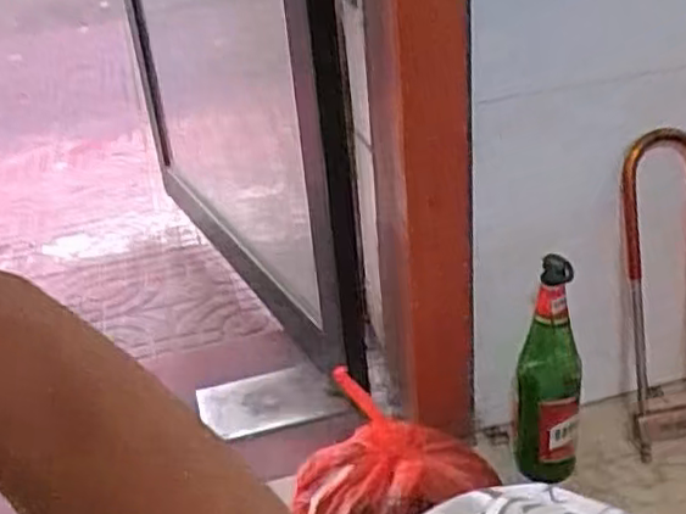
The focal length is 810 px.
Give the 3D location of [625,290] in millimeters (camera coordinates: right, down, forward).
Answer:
(366, 43, 1054)

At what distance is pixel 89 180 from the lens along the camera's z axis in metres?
1.776

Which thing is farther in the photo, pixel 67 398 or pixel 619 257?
pixel 619 257

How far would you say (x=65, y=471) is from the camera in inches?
8.66

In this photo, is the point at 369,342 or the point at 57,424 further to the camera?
the point at 369,342

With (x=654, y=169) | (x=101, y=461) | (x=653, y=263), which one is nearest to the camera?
(x=101, y=461)

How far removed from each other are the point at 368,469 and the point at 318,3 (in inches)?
18.82

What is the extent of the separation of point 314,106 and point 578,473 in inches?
20.71

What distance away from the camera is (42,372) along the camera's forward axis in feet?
0.739

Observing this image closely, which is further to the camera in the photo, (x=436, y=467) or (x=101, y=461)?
(x=436, y=467)

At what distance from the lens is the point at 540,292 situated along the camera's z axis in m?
0.889

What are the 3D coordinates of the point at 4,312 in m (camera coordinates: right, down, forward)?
(-0.099, 0.016, 0.236)

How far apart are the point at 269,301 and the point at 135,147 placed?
70.1cm

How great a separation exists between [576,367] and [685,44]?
40.4cm

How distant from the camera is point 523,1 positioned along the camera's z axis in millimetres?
804

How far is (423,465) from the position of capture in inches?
33.26

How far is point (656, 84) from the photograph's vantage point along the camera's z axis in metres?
0.985

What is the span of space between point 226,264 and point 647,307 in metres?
0.683

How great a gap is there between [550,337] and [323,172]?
36.5 centimetres

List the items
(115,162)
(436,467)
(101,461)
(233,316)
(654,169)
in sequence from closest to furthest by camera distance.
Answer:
1. (101,461)
2. (436,467)
3. (654,169)
4. (233,316)
5. (115,162)

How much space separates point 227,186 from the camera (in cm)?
184.5

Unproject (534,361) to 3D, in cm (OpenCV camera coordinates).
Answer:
(21.0, 11.5, 89.4)

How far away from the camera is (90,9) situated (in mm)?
2557
